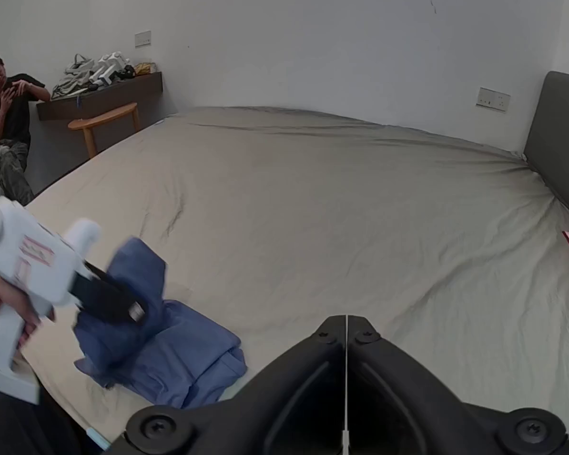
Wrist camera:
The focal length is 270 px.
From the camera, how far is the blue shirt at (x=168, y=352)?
~0.37 m.
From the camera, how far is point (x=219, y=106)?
~1.56 m.
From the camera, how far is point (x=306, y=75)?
~1.27 m.
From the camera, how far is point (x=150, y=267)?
~0.38 m.
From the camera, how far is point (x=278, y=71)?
~1.31 m.
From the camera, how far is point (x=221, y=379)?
~0.35 m.
